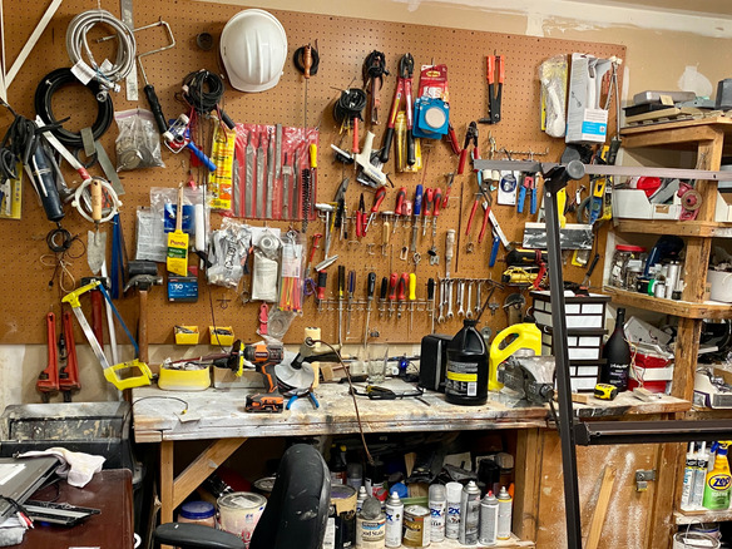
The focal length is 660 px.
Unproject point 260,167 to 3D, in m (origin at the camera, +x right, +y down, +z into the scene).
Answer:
(-0.41, -0.41, 2.59)

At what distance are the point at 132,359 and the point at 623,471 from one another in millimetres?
1930

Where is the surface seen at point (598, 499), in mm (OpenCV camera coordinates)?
(869, 840, 2419)

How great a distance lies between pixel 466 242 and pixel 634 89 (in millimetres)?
1030

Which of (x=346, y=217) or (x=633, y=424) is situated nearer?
(x=633, y=424)

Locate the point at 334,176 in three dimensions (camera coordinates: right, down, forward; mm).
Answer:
(-125, -393, 2652)

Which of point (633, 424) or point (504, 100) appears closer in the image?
point (633, 424)

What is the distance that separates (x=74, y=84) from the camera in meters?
2.46

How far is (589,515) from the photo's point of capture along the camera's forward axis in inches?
95.9

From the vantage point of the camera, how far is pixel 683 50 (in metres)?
2.87

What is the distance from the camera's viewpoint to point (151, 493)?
2.46m

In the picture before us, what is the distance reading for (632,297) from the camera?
270cm

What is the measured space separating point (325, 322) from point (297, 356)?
31cm

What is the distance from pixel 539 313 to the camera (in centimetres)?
269

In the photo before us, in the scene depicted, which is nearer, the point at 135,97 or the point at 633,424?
the point at 633,424

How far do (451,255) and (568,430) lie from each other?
3.66 ft

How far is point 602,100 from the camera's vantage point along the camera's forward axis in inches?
110

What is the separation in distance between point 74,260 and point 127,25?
879 millimetres

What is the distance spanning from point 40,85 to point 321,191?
1.05m

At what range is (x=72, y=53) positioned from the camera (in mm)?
2356

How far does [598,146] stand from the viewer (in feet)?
9.23
